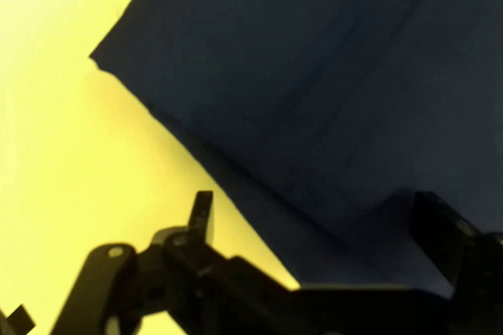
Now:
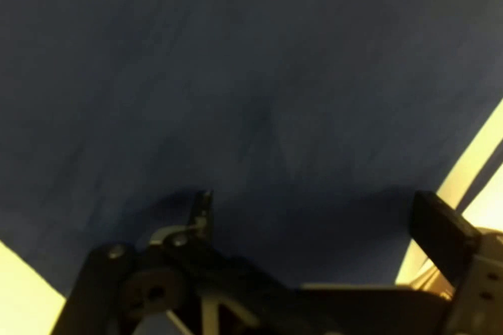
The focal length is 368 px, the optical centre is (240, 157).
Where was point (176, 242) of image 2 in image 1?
on the gripper
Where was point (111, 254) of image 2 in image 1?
on the gripper
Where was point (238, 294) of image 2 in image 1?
on the gripper
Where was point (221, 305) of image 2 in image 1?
on the gripper
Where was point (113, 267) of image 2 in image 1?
on the gripper
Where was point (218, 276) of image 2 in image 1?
on the gripper
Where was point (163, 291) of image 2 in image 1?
on the gripper
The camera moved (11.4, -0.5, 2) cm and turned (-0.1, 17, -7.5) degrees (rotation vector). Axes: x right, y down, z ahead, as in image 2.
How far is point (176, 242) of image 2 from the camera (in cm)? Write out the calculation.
In image 1: it moves with the camera, so can't triangulate
Estimated depth ≈ 11.4 cm
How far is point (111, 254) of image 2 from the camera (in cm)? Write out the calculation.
In image 1: it moves with the camera, so can't triangulate
Estimated depth ≈ 10.5 cm
